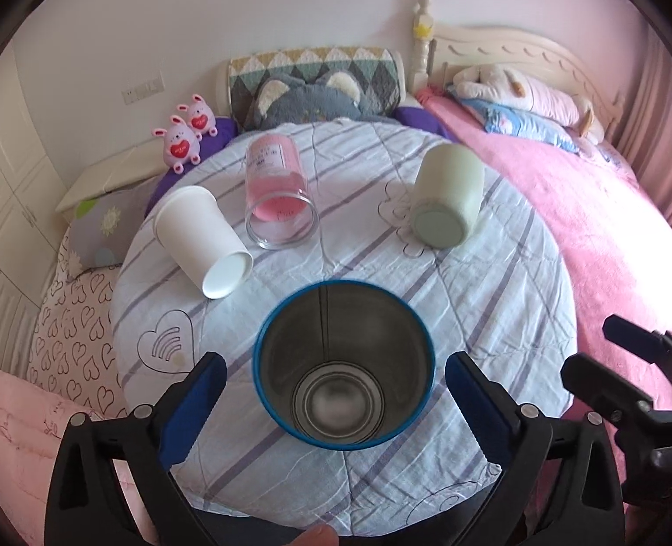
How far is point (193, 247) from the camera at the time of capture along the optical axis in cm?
19.7

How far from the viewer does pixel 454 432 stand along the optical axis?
0.15 metres

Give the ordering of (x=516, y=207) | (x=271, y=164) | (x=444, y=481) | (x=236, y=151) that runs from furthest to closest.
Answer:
(x=236, y=151) → (x=516, y=207) → (x=271, y=164) → (x=444, y=481)

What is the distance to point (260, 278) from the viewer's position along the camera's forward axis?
237 millimetres

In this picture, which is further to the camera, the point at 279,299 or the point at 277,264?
the point at 277,264

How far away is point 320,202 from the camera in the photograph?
0.984ft

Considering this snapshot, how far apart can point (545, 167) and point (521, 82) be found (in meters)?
0.47

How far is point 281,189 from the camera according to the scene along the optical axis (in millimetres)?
230

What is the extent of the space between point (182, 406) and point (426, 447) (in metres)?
0.16

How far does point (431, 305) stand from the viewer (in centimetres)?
21.9

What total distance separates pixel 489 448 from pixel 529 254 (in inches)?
10.40

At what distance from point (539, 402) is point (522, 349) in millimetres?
52

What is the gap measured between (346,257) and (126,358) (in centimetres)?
23.5

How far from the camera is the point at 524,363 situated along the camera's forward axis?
17.8 cm

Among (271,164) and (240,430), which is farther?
(271,164)

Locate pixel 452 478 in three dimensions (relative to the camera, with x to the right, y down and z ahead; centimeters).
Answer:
(8.2, 14.5, 13.5)

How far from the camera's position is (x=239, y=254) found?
210mm

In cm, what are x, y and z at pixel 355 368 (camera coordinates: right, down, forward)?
(1.1, 5.3, 14.2)

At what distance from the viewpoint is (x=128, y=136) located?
0.99m

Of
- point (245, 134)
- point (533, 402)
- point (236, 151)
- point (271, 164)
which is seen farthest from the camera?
point (245, 134)

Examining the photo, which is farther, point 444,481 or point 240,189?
point 240,189

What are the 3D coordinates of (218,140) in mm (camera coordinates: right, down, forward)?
(-384, -438, 749)

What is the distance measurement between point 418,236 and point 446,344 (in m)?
0.11
